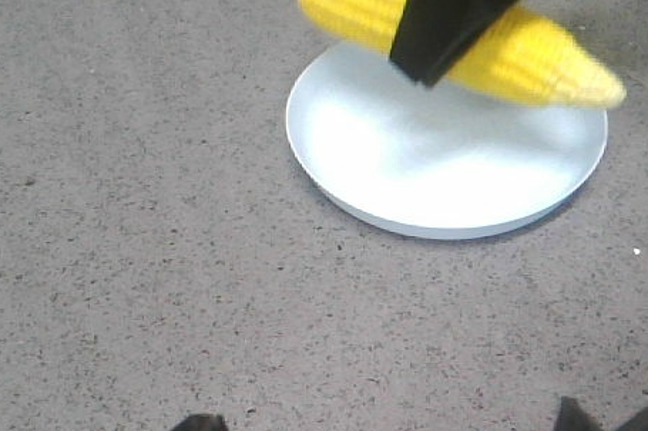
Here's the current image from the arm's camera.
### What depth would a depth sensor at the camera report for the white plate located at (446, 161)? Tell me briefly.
The camera sees the white plate located at (446, 161) at a depth of 40.1 cm.

